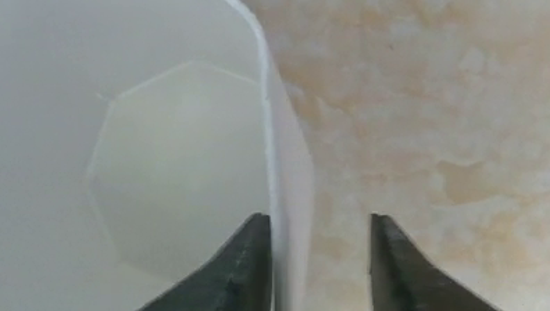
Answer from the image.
Looking through the camera, the point at x=546, y=272 is about 37.7 centimetres away.
Seen from the camera, the point at x=375, y=157 lies at a depth of 39.5 centimetres.
The 3D distance between the point at x=465, y=257 and the point at x=285, y=79 comes to 16.8 centimetres.
Seen from the camera, the point at x=285, y=79 lies at a depth of 40.5 centimetres.
The z-distance from the camera to the point at x=365, y=61 is 39.5 centimetres.
From the viewpoint of this photo, the point at x=249, y=81 is 40.9 centimetres away.
